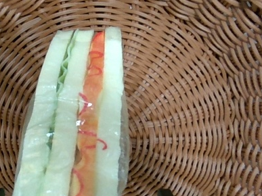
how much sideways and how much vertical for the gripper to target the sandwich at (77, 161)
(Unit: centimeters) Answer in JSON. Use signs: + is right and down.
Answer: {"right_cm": 0.0, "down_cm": -3.3}
